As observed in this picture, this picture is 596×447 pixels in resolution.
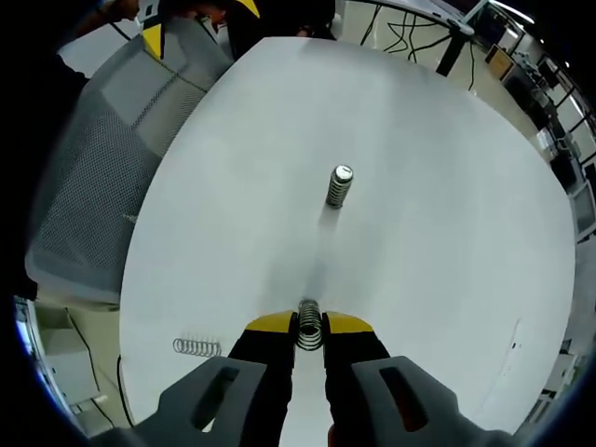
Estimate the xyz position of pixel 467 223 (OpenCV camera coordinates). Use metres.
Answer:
(0.189, -0.004, 0.174)

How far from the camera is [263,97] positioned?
217 millimetres

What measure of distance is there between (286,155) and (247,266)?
117 mm

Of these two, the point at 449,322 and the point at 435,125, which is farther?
the point at 435,125

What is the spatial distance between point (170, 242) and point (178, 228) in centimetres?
1.8

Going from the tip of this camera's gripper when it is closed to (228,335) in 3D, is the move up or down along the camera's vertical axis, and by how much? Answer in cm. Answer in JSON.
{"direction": "down", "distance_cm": 3.9}

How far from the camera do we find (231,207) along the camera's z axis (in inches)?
7.16

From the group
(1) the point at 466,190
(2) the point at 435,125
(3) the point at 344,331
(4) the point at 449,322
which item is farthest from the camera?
(2) the point at 435,125

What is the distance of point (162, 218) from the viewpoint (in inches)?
7.15

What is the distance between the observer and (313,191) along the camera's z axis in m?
0.18

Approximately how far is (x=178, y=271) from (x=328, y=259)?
0.15 meters

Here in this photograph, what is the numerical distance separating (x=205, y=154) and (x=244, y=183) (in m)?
0.07

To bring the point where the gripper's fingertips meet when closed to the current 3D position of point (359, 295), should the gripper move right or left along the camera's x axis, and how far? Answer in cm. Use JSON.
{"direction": "right", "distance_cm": 4.4}

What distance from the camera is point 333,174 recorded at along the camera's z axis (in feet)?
0.43

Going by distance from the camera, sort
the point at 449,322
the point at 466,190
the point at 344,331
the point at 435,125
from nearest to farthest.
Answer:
the point at 344,331
the point at 449,322
the point at 466,190
the point at 435,125

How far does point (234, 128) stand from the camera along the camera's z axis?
0.674ft

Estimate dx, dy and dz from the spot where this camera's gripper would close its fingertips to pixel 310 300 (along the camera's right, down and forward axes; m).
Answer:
(0.000, 0.001, 0.036)

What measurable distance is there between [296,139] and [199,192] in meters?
0.12

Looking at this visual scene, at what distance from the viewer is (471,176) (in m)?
0.19

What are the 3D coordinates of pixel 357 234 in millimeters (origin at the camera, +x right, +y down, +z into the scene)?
(47, 6, 174)

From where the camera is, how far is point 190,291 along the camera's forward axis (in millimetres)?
164

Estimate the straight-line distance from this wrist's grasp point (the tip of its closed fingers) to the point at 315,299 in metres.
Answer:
0.04

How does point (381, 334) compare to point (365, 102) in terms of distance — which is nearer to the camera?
point (381, 334)

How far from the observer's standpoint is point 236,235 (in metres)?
0.18

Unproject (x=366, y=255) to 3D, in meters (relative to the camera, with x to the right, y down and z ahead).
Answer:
(0.054, 0.025, 0.170)

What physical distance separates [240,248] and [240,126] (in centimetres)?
14.6
